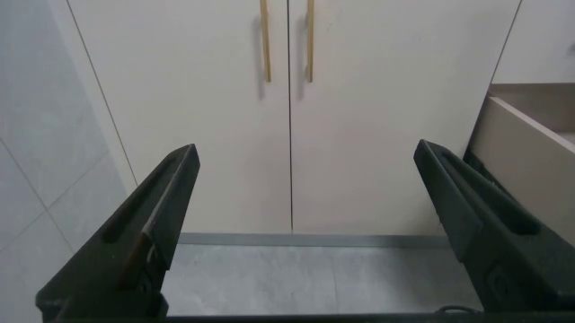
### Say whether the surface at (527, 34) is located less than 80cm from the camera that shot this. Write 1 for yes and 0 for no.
1

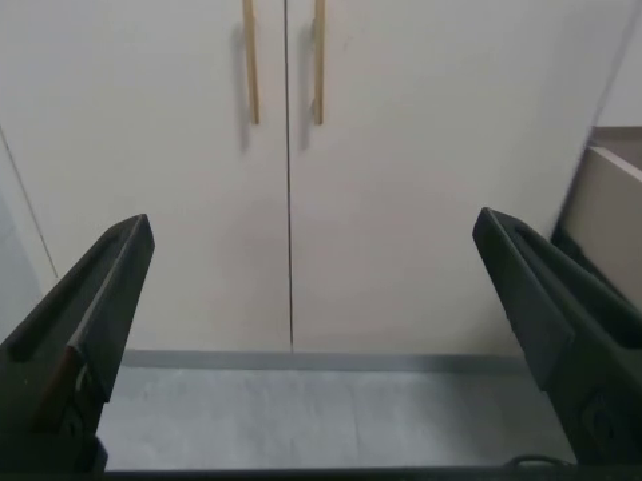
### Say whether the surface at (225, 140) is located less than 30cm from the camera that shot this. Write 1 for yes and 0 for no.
0

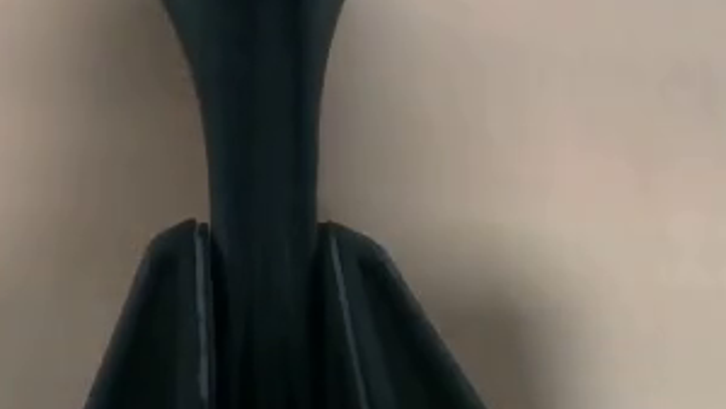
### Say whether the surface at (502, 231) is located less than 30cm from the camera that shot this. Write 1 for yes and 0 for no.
1

